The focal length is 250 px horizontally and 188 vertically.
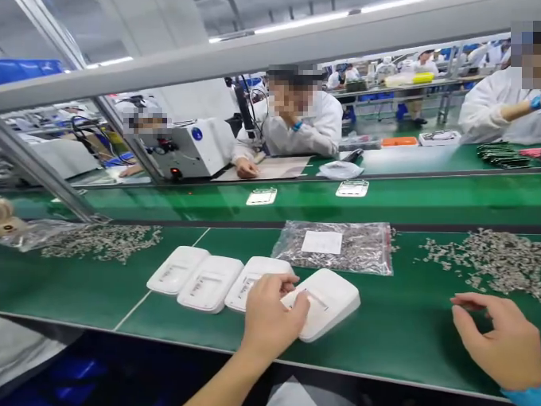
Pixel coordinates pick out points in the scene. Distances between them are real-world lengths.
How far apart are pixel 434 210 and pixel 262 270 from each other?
1222 mm

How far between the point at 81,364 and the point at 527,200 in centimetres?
201.0

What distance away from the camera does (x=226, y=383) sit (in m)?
0.26

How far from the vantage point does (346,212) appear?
4.250 feet

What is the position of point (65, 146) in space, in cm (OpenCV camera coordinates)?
(-117.0, -42.4, 162.3)

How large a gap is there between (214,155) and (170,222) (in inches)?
28.55

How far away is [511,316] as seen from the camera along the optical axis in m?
0.24

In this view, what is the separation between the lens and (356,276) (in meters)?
0.45

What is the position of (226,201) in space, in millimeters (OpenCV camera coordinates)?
(-198, -5, 1203)

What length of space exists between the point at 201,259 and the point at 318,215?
36.37 inches

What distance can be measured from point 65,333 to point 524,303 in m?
1.01

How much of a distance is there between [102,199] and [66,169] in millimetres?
288

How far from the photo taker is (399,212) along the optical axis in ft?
4.24

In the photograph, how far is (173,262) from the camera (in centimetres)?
56.4

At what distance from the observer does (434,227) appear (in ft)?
4.43

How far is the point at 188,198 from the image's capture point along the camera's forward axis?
49.54 inches

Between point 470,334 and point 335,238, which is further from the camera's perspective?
point 335,238

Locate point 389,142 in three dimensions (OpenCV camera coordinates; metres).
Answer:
(1.403, -0.941, 2.840)

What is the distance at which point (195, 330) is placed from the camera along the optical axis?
43.6cm
